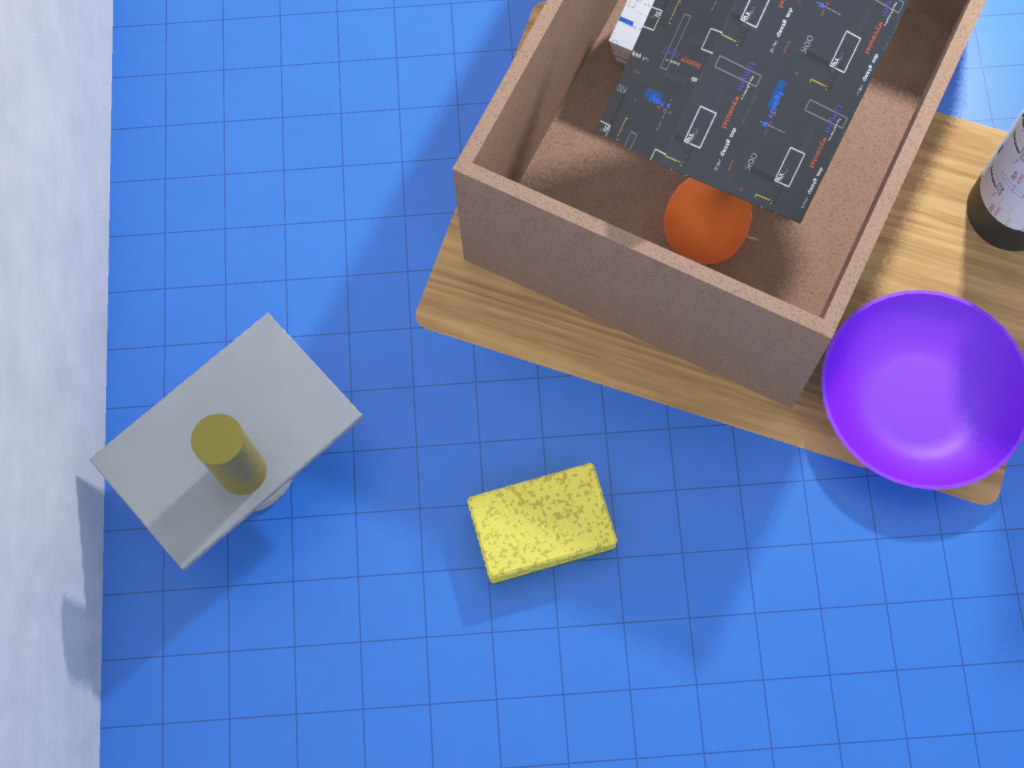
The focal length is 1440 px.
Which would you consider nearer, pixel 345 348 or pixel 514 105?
pixel 514 105

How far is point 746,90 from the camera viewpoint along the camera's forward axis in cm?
101.4

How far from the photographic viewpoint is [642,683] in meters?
1.111

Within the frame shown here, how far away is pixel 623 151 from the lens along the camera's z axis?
1.247 metres

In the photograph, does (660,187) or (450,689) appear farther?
(660,187)

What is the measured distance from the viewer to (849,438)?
45.04 inches

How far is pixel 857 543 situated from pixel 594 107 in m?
0.436

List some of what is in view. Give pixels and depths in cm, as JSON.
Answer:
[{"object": "cylinder", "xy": [228, 454], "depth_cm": 99.3}, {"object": "bowl", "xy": [925, 389], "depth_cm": 117.5}]

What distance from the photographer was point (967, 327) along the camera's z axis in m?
1.176

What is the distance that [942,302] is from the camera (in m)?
1.174

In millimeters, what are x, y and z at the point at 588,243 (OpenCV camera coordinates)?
(56, -104, 1066)

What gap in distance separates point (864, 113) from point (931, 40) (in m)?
0.096

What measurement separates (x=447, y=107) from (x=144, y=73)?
0.272m

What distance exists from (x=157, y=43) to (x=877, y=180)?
646 millimetres

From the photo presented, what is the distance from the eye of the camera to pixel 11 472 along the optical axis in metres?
0.953

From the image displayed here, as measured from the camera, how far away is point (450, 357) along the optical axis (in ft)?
3.922

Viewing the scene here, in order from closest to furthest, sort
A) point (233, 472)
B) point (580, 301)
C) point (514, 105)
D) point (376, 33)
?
point (233, 472) < point (514, 105) < point (580, 301) < point (376, 33)

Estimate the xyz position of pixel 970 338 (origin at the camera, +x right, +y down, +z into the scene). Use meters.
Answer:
(0.374, -0.037, 1.177)
